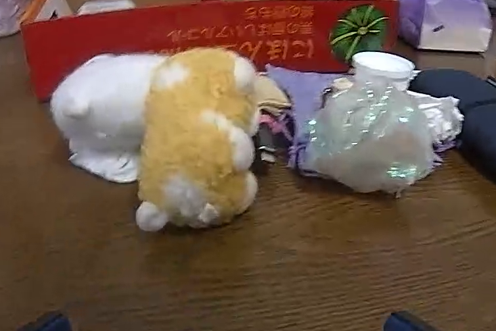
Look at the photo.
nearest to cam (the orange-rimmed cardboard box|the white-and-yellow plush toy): The white-and-yellow plush toy.
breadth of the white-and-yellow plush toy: 5.1 cm.
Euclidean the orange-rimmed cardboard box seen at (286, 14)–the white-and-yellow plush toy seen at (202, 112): 20.0 cm.
